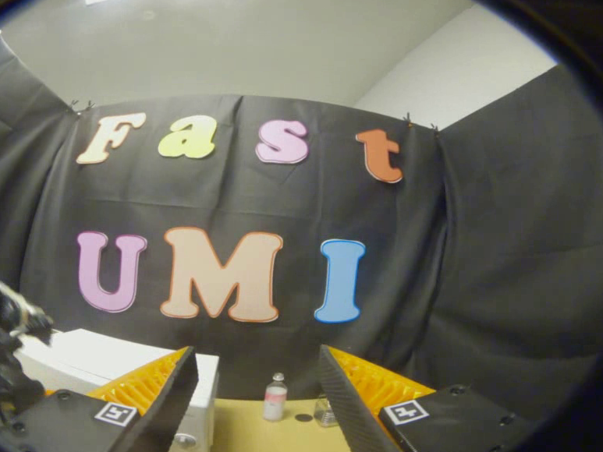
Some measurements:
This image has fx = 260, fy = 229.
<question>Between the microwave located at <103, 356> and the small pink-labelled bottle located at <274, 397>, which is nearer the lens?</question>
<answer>The microwave is closer to the camera.</answer>
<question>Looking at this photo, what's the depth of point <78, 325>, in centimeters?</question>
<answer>The depth is 55.9 cm.</answer>
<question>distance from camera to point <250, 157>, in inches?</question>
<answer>Roughly 34.6 in.</answer>
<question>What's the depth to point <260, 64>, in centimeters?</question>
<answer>166.8 cm.</answer>
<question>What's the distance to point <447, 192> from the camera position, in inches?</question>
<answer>Estimated at 39.1 in.</answer>
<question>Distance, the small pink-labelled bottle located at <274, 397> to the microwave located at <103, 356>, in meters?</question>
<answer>Approximately 0.478 m.</answer>
